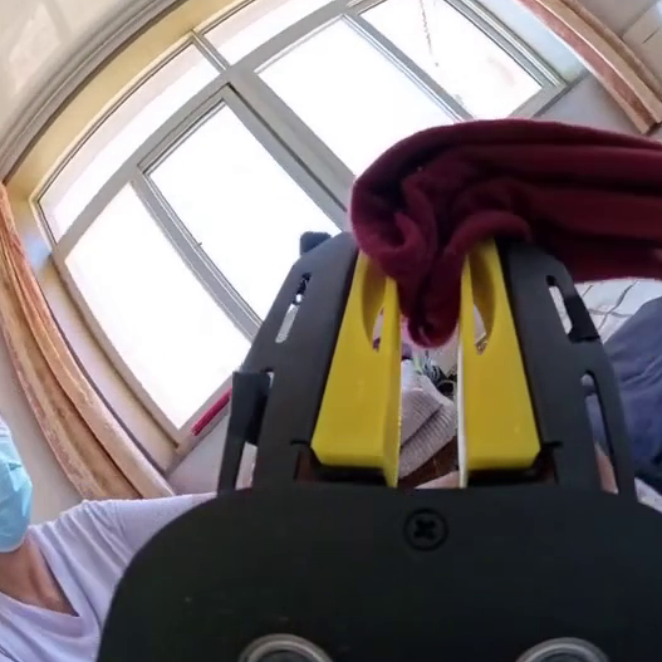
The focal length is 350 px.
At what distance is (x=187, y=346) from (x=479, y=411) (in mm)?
1744

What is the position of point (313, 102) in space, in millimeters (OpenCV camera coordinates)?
(-136, -1037, 1423)

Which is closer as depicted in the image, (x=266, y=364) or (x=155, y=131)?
(x=266, y=364)

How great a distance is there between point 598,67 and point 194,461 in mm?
2634

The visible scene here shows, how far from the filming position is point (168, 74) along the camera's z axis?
154.8 cm

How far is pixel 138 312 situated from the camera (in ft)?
5.463

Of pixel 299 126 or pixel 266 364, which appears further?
pixel 299 126

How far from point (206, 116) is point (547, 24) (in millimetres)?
1692

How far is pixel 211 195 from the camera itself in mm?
1541

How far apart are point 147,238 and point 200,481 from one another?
3.831 ft

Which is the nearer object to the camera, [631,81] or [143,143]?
[631,81]

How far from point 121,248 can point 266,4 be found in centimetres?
152.6

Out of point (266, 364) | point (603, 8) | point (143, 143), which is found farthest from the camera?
point (143, 143)

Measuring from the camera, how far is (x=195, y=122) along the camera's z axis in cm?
150.0

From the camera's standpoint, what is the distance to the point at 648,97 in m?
0.840

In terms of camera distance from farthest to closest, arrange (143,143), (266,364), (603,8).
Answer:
(143,143)
(603,8)
(266,364)

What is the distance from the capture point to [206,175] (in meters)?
1.536

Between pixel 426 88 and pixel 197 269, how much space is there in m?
1.350

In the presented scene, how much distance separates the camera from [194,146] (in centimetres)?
153.3

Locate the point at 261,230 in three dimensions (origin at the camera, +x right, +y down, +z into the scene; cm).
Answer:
(-31.8, -42.8, 152.2)

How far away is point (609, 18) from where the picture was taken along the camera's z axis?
2.663ft

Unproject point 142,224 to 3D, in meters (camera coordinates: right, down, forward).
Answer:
(-0.960, -0.471, 1.609)

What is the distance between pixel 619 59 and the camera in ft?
2.738
